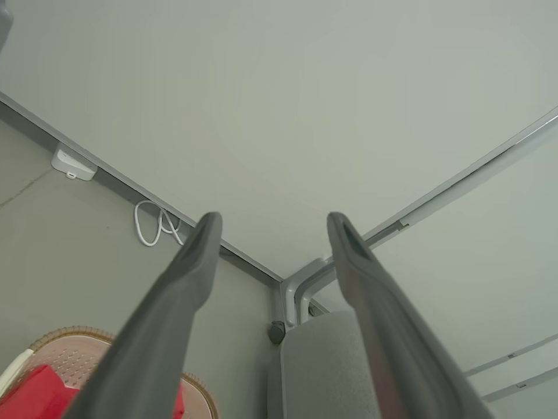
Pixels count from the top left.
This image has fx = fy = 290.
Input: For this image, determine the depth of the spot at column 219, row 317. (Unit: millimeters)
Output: It's about 780 mm away.
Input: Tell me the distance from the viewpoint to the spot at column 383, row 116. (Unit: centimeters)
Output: 65.0 cm, roughly.
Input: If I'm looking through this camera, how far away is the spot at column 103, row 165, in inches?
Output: Estimated at 27.2 in.
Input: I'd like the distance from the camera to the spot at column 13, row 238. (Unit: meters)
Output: 0.519 m from the camera.
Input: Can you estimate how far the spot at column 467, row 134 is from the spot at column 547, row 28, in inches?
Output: Estimated: 10.1 in.
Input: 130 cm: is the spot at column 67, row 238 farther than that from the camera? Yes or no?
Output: No
